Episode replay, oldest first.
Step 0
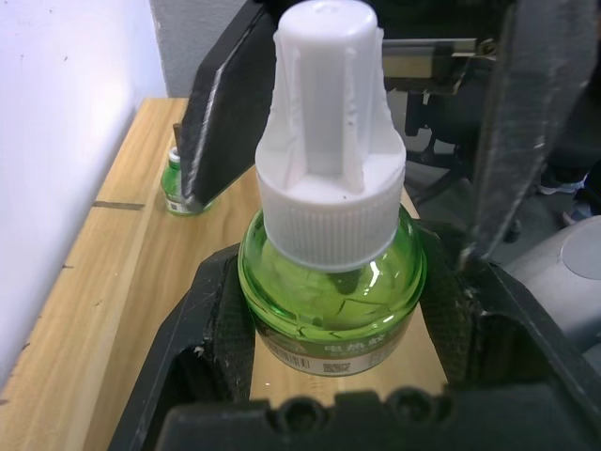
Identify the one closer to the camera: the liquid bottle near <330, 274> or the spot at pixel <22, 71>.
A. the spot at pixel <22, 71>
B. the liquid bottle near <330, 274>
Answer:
B.
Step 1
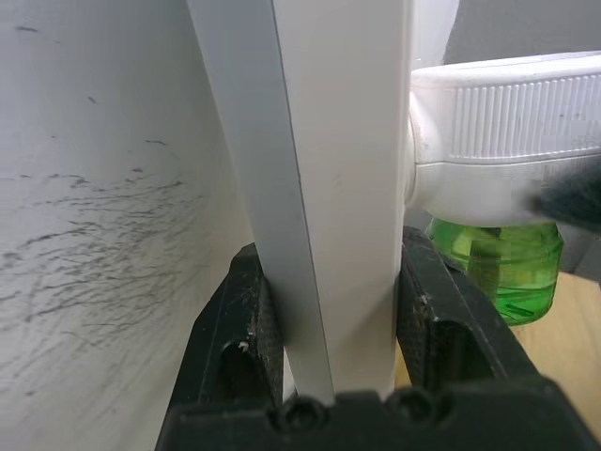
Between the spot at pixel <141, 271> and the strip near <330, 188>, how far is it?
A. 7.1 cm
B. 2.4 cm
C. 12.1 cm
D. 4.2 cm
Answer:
A.
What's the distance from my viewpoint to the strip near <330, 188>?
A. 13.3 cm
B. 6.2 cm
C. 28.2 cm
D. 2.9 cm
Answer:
B.
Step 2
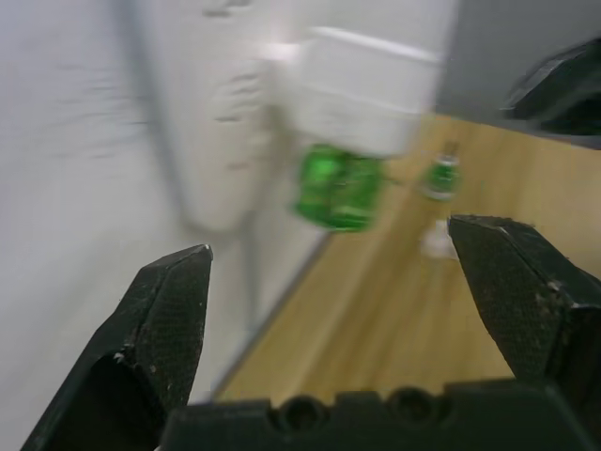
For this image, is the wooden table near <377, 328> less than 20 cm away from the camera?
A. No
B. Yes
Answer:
A.
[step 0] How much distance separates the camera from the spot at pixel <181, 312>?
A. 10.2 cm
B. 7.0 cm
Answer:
B.
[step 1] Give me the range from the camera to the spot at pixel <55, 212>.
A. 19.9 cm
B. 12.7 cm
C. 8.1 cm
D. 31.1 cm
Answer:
C.
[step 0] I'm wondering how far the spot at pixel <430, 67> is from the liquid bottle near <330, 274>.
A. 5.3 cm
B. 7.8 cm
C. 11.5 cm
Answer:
B.
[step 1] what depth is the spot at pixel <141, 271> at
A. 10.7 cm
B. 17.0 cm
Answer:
A.
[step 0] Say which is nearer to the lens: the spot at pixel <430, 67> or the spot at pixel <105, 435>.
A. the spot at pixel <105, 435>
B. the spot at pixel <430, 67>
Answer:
B.
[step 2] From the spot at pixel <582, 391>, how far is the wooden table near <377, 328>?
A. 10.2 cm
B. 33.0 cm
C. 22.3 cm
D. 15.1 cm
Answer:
B.
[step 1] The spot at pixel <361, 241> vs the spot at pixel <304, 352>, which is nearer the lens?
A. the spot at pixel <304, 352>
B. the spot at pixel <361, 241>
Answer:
B.
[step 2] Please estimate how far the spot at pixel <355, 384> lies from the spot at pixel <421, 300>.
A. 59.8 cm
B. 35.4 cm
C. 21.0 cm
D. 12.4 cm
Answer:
D.
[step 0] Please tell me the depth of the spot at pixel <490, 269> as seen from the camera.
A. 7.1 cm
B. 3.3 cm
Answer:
A.
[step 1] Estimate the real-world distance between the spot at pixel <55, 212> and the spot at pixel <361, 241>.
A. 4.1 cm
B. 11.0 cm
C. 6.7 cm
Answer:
C.
